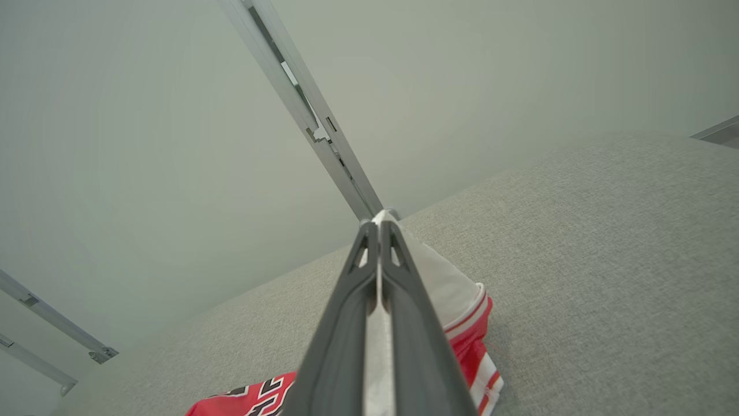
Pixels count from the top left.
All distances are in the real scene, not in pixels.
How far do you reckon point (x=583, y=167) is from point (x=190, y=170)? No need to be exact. 71 cm
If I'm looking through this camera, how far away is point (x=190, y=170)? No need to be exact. 62 cm
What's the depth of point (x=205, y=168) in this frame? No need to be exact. 62 cm
